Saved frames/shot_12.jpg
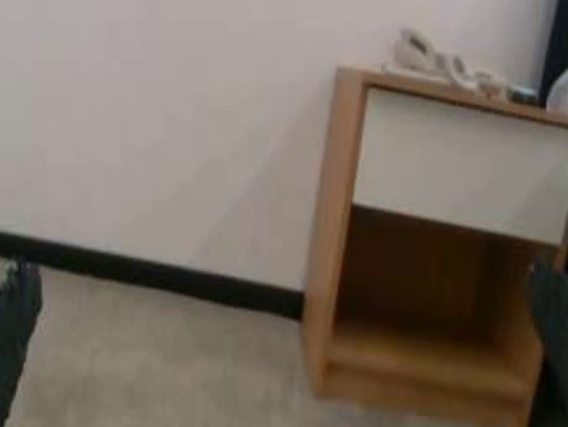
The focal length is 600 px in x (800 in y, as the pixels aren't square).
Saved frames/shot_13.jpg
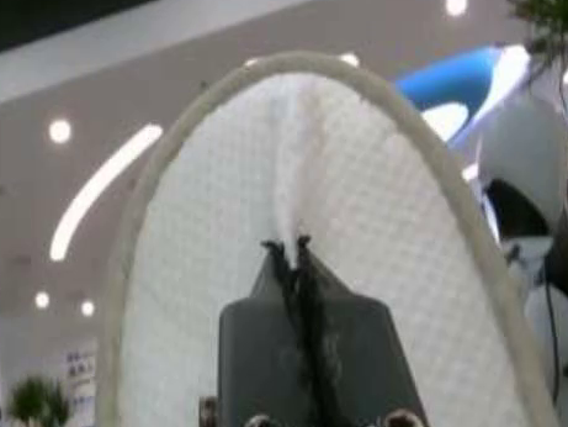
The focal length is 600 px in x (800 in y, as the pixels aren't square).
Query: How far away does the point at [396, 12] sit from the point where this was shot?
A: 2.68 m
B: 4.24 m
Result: B: 4.24 m
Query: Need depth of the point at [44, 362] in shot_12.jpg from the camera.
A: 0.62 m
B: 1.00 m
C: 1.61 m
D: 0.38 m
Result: B: 1.00 m
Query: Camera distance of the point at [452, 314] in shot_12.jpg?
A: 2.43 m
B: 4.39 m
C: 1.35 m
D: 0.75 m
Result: C: 1.35 m
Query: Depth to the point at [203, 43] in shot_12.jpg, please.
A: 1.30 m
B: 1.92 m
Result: A: 1.30 m
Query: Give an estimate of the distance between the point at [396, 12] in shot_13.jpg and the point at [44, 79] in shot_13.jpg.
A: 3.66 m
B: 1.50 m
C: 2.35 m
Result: C: 2.35 m
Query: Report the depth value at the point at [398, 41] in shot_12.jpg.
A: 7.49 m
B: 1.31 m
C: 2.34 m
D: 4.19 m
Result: B: 1.31 m
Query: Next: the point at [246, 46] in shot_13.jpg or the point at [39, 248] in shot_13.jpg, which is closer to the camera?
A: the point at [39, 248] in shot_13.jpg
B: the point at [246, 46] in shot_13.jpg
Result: B: the point at [246, 46] in shot_13.jpg
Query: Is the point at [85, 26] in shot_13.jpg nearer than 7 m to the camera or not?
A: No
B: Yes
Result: B: Yes
